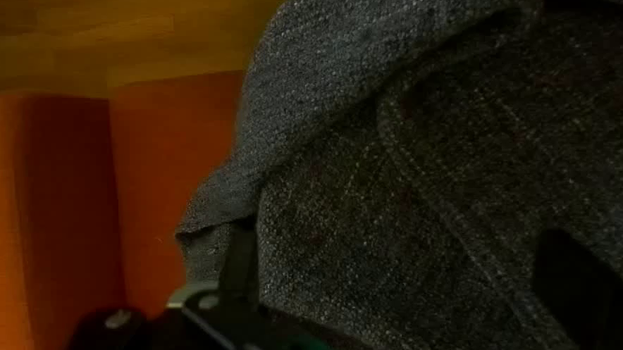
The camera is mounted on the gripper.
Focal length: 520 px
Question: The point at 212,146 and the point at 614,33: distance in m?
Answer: approximately 0.631 meters

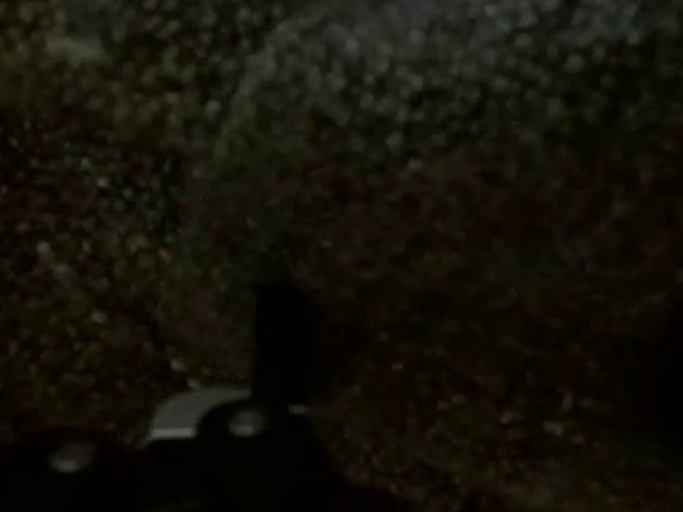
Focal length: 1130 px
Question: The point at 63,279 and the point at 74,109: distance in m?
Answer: approximately 0.034 meters

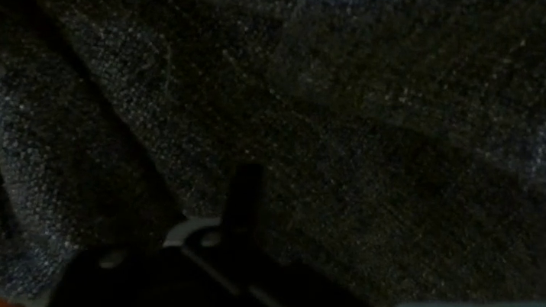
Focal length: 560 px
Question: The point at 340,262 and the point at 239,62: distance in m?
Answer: approximately 0.115 meters

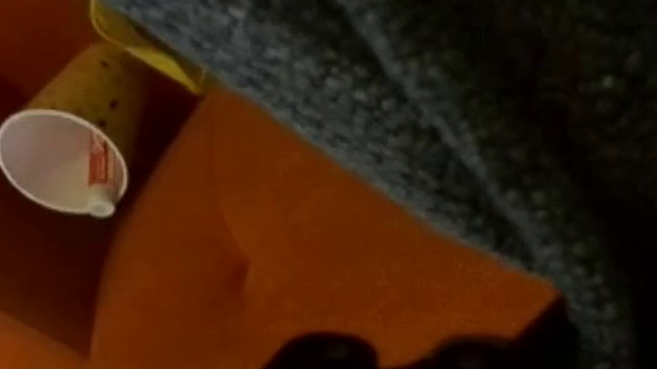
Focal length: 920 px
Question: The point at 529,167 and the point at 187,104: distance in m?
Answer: approximately 0.611 meters

